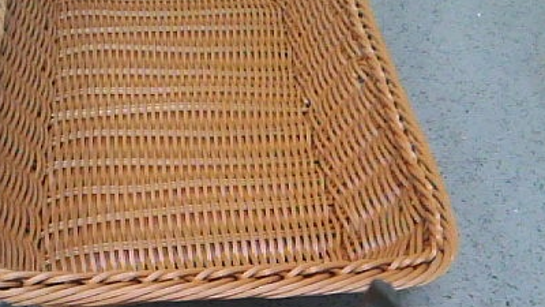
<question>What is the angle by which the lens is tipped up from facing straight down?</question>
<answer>About 45°</answer>
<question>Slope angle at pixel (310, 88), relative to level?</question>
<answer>About 60°</answer>
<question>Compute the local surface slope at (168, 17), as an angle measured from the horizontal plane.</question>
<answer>About 1°</answer>
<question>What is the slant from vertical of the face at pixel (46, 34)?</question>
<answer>About 28°</answer>
